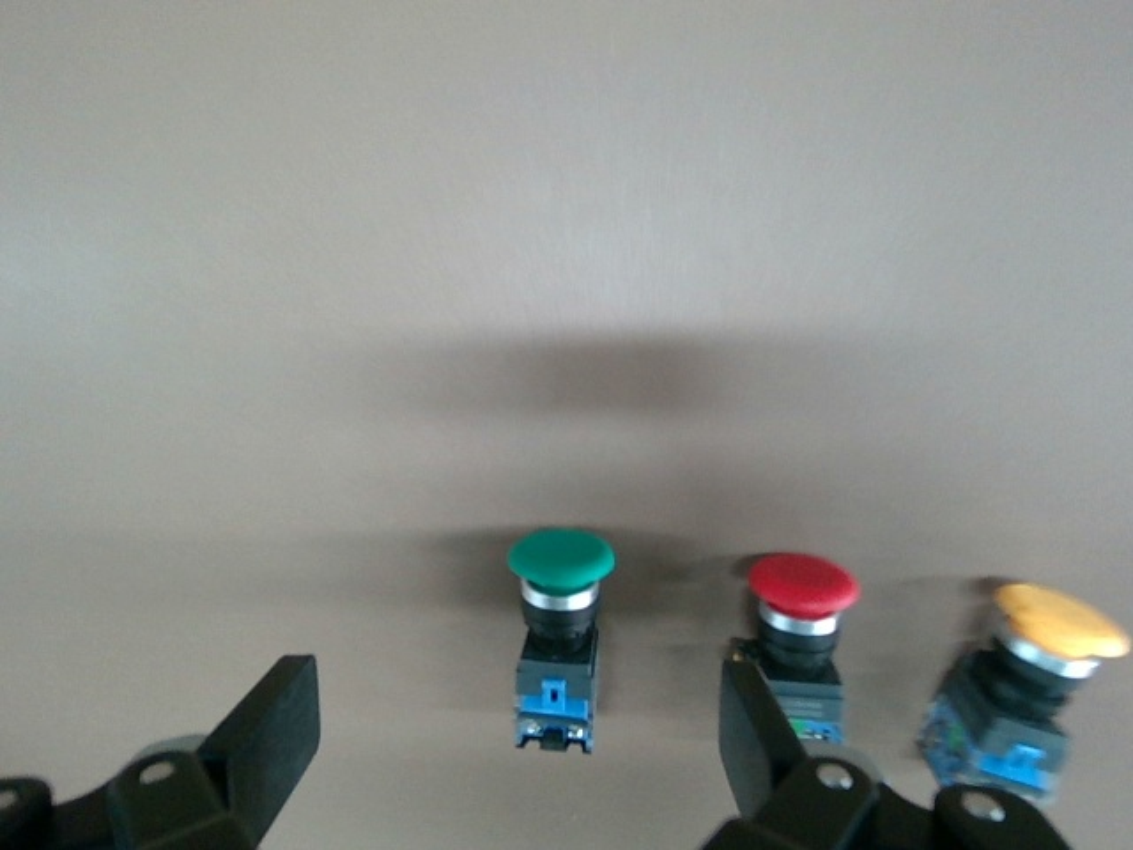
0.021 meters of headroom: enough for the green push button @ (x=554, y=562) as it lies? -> no
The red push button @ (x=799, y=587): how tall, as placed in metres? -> 0.029 meters
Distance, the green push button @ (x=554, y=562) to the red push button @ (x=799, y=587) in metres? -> 0.090 meters
